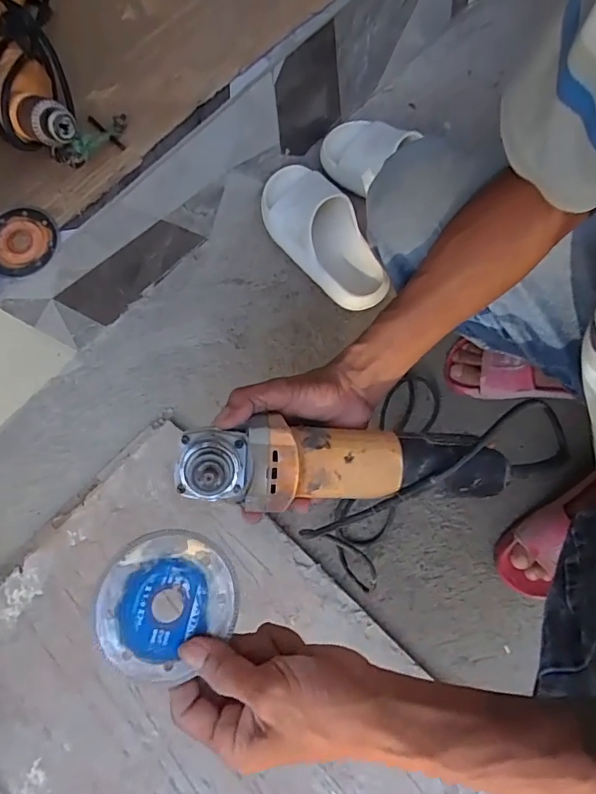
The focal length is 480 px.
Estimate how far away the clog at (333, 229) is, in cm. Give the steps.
Endpoints: (269, 177), (387, 294)
Physical span ≈ 24.7 cm
Span in pixels = sqrt((387 - 269)^2 + (294 - 177)^2) = 166 px
Depth = focal length * physical span / span in pixels = 480 * 24.7 / 166 = 71.4 cm
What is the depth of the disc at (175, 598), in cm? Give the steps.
Endpoints: (170, 530), (170, 685)
Physical span ≈ 9.9 cm
Span in pixels = 685 - 530 = 155 px
Depth = focal length * physical span / span in pixels = 480 * 9.9 / 155 = 30.7 cm
